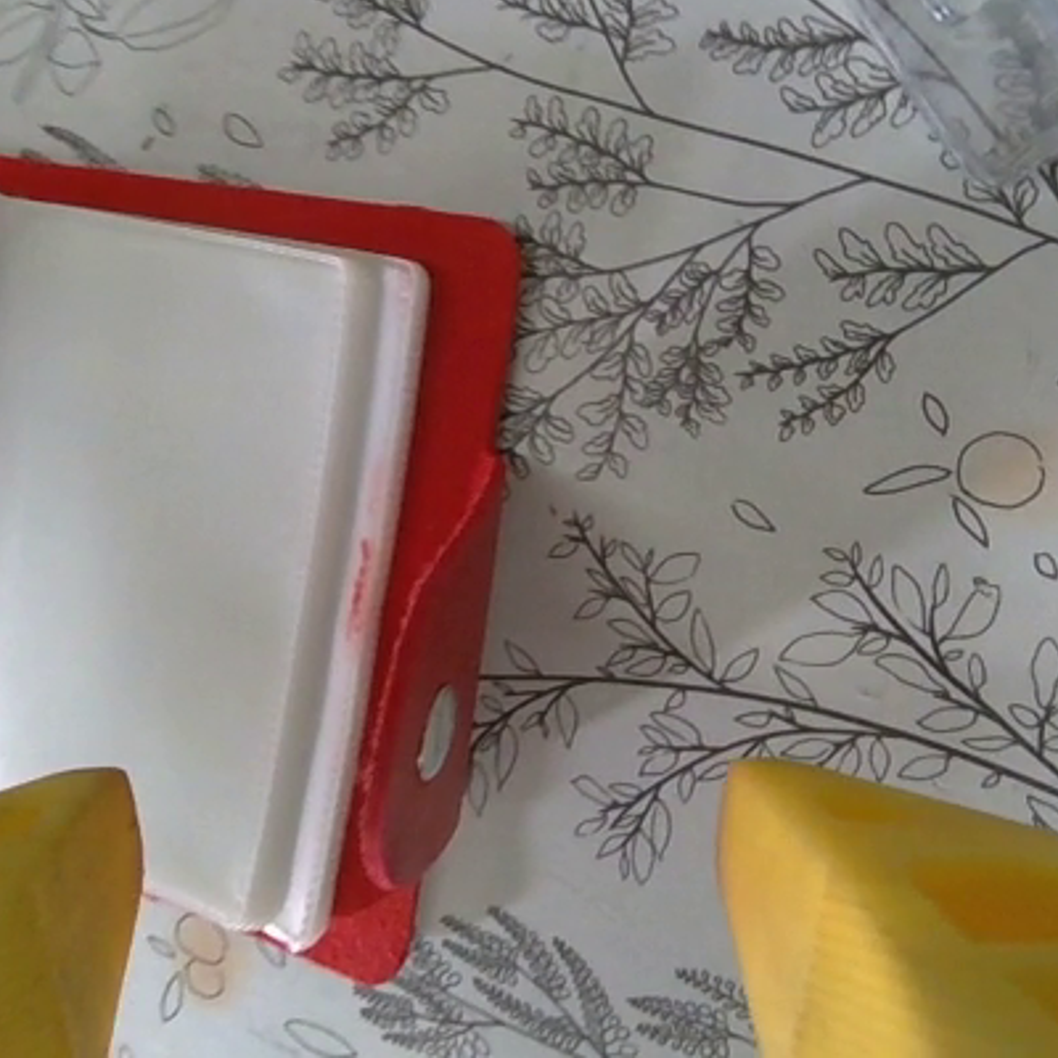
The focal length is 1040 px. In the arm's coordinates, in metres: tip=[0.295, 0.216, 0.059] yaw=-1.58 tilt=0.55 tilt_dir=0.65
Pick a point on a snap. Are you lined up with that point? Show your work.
Snap: at (432, 720)
Where the gripper would land: (548, 685)
Offset right in the image ≈ -0.012 m
Offset up in the image ≈ -0.002 m
Image right, in the arm's axes = (cos(yaw), sin(yaw)) = (cos(-1.58), sin(-1.58)) = (-0.009, -1.000)
Image up, in the arm's axes = (-sin(yaw), cos(yaw)) = (1.000, -0.009)
Move = offset right × image right + offset up × image up = -0.012 × (-0.009, -1.000) + (-0.002) × (1.000, -0.009) = (-0.002, 0.012) m
Target = tip + move = (0.295, 0.216) + (-0.002, 0.012) = (0.293, 0.228) m
Length of the move = √((-0.002)² + 0.012²) = 0.012 m
Lined up (within 0.02 m)? 0.012 < 0.02, so yes
